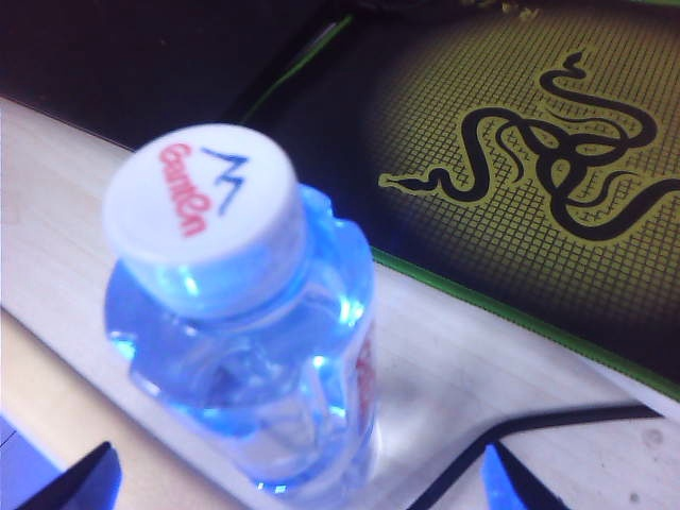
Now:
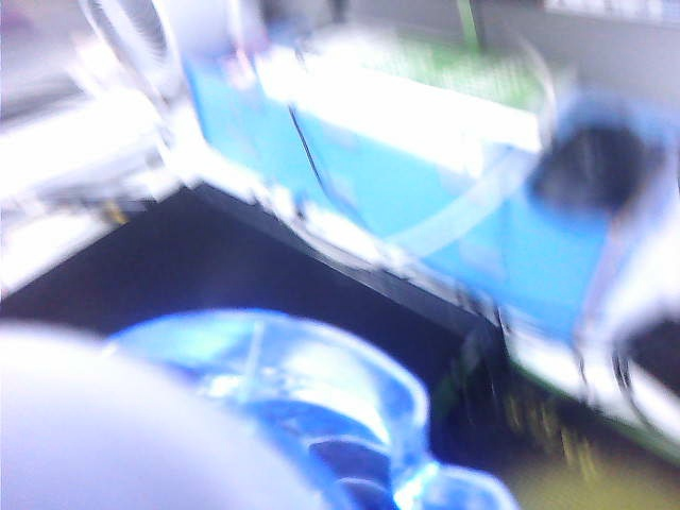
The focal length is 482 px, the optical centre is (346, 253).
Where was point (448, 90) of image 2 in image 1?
out of view
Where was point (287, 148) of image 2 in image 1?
out of view
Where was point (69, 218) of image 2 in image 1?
out of view
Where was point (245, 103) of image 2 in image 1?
out of view
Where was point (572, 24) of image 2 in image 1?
out of view
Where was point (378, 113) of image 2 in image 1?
out of view
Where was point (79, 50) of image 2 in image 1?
out of view
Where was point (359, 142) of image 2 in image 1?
out of view
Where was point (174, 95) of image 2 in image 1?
out of view
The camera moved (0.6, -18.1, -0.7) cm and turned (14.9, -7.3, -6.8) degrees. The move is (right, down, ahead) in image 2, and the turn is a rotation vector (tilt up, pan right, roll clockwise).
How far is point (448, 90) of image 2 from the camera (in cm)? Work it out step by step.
In image 1: out of view, so can't triangulate
Depth ≈ 43.9 cm
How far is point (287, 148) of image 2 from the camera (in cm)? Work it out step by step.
In image 1: out of view, so can't triangulate
Depth ≈ 50.6 cm
